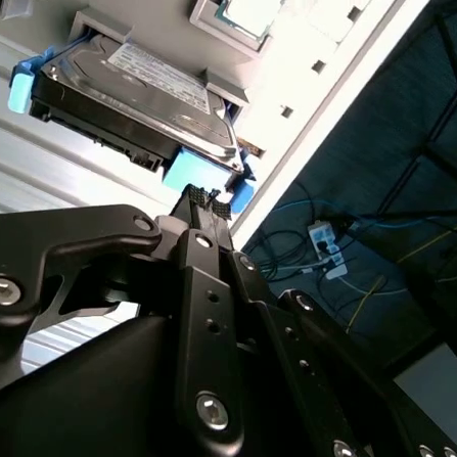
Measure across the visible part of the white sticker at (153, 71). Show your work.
True span ≈ 6.1 cm
Opposite edges: (116, 51), (208, 101)
Apparent span = √((208 - 116)² + (101 - 51)²) = 105 px
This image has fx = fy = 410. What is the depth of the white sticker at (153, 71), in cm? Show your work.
Distance = focal length · true span / apparent span = 410 · 6.1 / 105 = 23.8 cm
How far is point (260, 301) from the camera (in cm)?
11.3
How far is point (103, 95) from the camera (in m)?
0.18
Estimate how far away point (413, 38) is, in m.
1.01
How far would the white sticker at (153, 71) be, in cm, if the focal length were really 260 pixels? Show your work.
Distance = focal length · true span / apparent span = 260 · 6.1 / 105 = 15.1 cm
